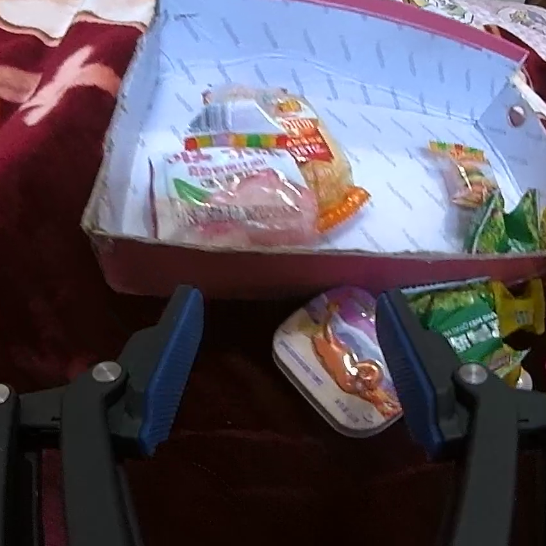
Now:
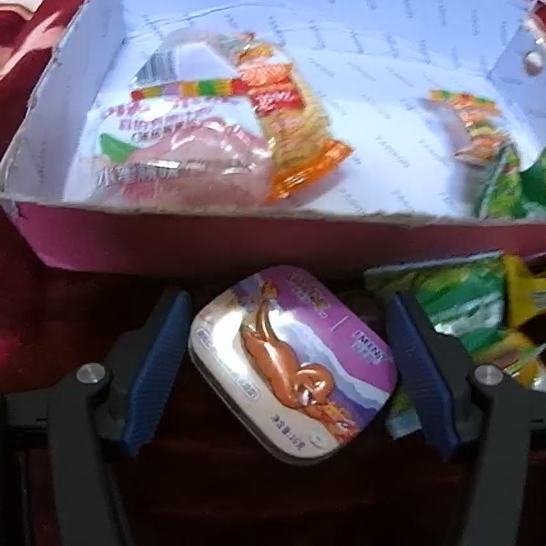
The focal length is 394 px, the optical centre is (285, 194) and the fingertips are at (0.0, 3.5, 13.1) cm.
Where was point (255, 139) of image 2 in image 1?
[301, 188]
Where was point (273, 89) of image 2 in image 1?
[306, 141]
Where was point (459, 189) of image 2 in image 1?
[453, 227]
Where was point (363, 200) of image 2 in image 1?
[377, 238]
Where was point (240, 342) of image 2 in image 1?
[311, 346]
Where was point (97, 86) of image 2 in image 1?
[140, 125]
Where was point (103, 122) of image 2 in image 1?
[172, 167]
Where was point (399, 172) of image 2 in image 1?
[405, 213]
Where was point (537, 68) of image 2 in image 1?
[520, 120]
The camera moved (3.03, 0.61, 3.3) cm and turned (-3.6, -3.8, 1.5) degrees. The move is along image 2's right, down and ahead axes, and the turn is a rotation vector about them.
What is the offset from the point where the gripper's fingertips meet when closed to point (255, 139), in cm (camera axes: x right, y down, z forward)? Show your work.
Match in image 1: (301, 188)
Lens distortion: small
Corrected for the turn = (301, 188) rotated by (3.6, 3.8, -1.5) degrees = (327, 162)
Disparity in x = 327 - 255 = 72 px
Pixels from centre = 327 - 285 = 42 px
Depth = (focal length × move right - pixels from centre × move ahead) / disparity = (394 × 3.03 - 42 × 3.3) / 72 = (1193.82 - 138.6) / 72 = 1055.22 / 72 = 14.7 cm
Right of the camera = (x - centre x) × depth / focal length = (255 - 285) × 14.7 / 394 = -1.1 cm
Down from the camera = (y - centre y) × depth / focal length = (139 - 194) × 14.7 / 394 = -2.1 cm
From the fingertips = (right, down, depth) - fingertips = (-1.1, -2.1, 14.7) - (0.0, 3.5, 13.1) = (-1.1, -5.6, 1.6) cm
Between the fingers? no
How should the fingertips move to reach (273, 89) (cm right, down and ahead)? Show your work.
Match in image 1: (306, 141)
Lens distortion: small
Corrected for the turn = (306, 141) rotated by (3.6, 3.8, -1.5) degrees = (331, 114)
Disparity in x = 331 - 273 = 58 px
Pixels from centre = 331 - 285 = 46 px
Depth = (focal length × move right - pixels from centre × move ahead) / disparity = (394 × 3.03 - 46 × 3.3) / 58 = (1193.82 - 151.8) / 58 = 1042.02 / 58 = 18.0 cm
Right of the camera = (x - centre x) × depth / focal length = (273 - 285) × 18.0 / 394 = -0.5 cm
Down from the camera = (y - centre y) × depth / focal length = (89 - 194) × 18.0 / 394 = -4.8 cm
From the fingertips = (right, down, depth) - fingertips = (-0.5, -4.8, 18.0) - (0.0, 3.5, 13.1) = (-0.5, -8.3, 4.9) cm
Between the fingers? no
